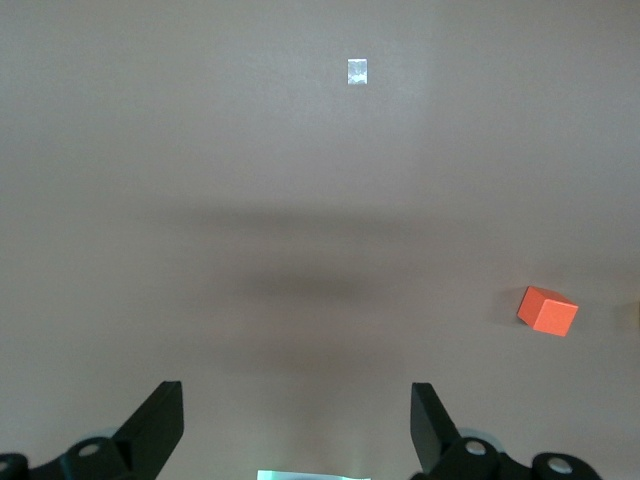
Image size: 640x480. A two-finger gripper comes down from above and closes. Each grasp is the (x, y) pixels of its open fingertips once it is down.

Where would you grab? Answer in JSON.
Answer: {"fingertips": [[541, 333], [547, 282]]}

